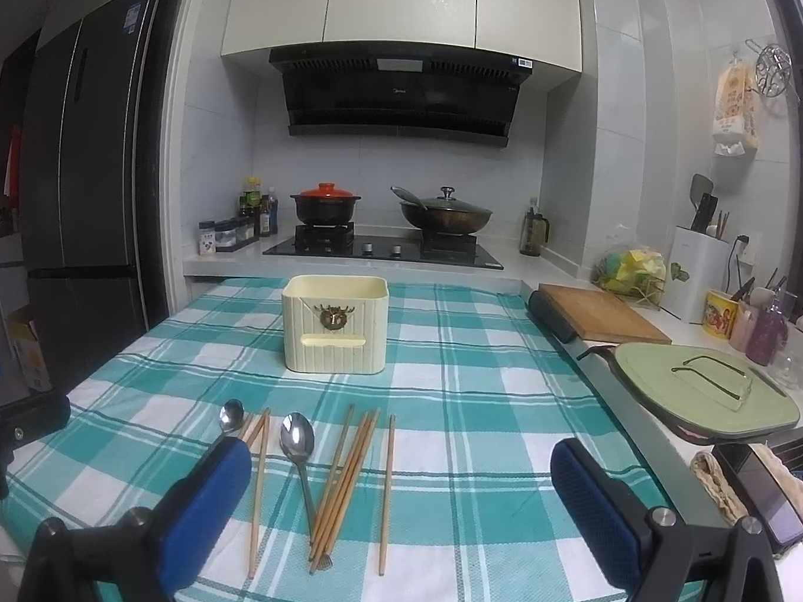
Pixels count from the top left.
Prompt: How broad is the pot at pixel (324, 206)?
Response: approximately 202 millimetres

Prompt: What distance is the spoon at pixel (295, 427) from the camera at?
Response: approximately 388 millimetres

